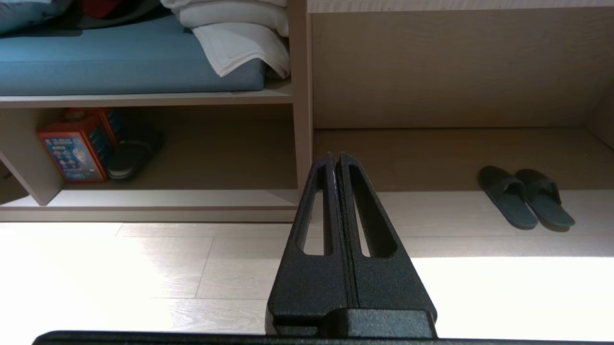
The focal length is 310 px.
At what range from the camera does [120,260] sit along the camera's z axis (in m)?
0.899

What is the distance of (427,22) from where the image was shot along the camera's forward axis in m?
1.088

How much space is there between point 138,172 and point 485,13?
1.311m

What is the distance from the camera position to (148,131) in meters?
1.150

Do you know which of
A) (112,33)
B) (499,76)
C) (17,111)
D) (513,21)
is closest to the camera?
(112,33)

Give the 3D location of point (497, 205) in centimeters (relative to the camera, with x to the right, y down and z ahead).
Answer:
(61.5, 9.5, 100.4)

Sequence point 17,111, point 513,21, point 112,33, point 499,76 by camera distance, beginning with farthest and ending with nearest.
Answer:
point 499,76
point 513,21
point 17,111
point 112,33

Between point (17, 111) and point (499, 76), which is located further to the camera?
point (499, 76)

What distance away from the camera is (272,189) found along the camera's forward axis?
0.988 metres

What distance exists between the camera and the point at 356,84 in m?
1.230

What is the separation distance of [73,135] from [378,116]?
1077mm

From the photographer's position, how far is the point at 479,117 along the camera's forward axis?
1295 millimetres

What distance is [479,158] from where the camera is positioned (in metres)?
1.185

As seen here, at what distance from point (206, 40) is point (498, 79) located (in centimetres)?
109.4

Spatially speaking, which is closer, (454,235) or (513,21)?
(454,235)

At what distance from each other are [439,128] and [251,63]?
3.133 ft

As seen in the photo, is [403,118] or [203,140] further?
[403,118]

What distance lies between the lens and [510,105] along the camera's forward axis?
126.2cm

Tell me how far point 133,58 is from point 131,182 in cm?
48.9

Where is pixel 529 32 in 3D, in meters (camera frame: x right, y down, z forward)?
(0.786, -0.510, 1.094)

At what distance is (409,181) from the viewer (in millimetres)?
1105

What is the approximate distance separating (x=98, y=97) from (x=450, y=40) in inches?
44.30

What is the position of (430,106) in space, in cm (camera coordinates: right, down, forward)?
(50.5, -28.9, 127.5)
